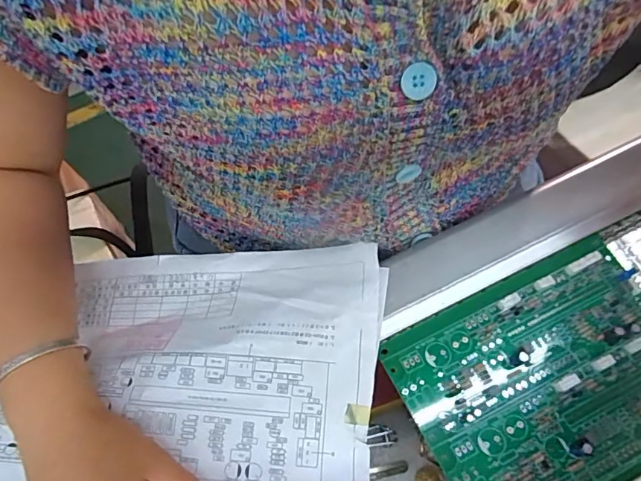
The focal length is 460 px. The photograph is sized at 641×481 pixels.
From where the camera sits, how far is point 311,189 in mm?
277

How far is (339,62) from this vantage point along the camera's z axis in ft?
0.74

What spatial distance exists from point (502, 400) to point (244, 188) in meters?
0.21

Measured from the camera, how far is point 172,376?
281 mm

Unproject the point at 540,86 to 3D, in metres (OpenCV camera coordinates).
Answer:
(0.111, -0.077, 0.253)

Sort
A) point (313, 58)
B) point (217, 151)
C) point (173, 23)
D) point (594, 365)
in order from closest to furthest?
1. point (173, 23)
2. point (313, 58)
3. point (217, 151)
4. point (594, 365)

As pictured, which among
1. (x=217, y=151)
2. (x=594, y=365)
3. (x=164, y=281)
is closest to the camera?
(x=217, y=151)

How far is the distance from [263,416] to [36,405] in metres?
0.13

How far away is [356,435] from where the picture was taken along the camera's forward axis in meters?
0.28

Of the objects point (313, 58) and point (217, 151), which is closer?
point (313, 58)

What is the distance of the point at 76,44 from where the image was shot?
0.21 m

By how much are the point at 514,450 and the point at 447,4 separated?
0.25m

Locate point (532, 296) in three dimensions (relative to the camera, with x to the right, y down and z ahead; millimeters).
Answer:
(142, 39, 318)

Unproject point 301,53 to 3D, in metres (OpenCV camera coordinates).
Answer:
(-0.009, -0.082, 0.218)

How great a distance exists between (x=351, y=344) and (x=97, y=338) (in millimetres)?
189

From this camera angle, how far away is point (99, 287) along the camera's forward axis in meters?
0.35

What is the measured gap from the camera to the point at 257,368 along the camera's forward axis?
28.3 centimetres

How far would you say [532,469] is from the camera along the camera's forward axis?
0.27 metres

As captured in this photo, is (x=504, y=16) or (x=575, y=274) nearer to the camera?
(x=504, y=16)

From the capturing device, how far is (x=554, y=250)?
33.2cm

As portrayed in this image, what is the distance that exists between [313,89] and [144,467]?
210 mm

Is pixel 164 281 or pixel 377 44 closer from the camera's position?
pixel 377 44

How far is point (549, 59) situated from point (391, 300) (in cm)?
15.6
